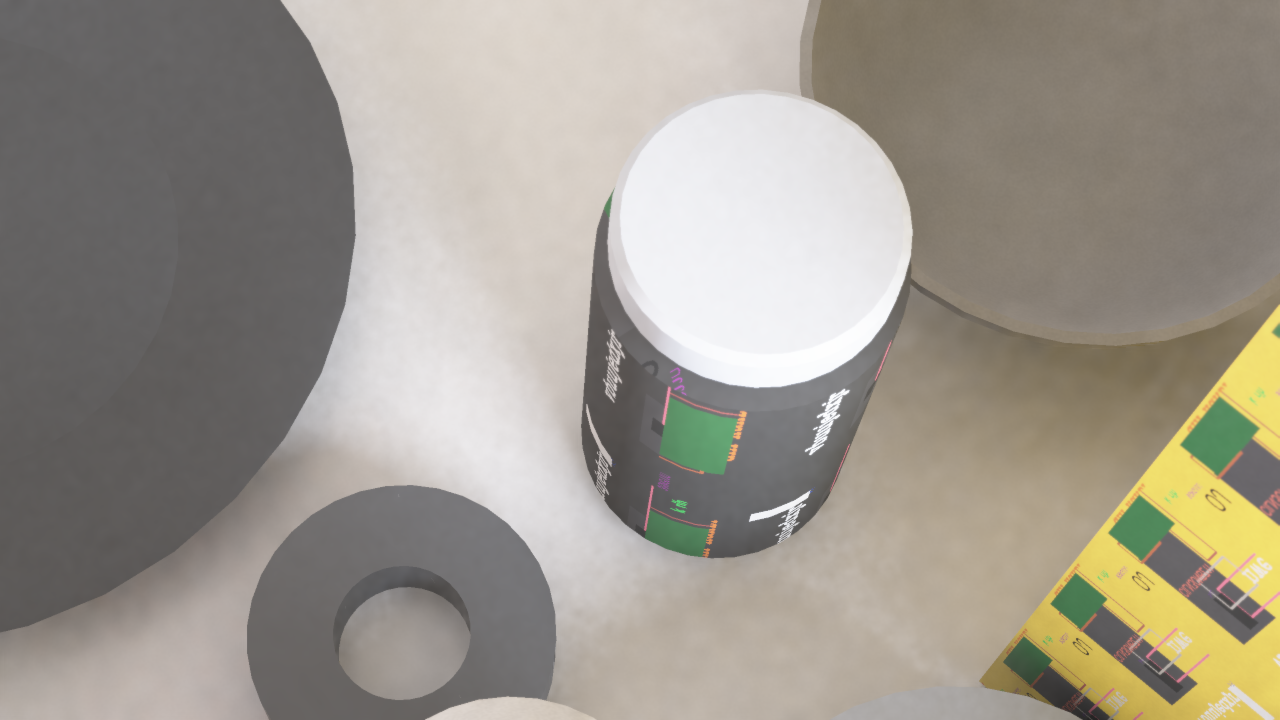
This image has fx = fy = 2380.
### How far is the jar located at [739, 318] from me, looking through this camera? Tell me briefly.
Somewhere near 0.46 metres.

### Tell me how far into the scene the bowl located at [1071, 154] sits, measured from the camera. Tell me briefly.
About 0.62 metres from the camera.

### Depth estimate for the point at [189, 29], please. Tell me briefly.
Depth: 0.61 metres.

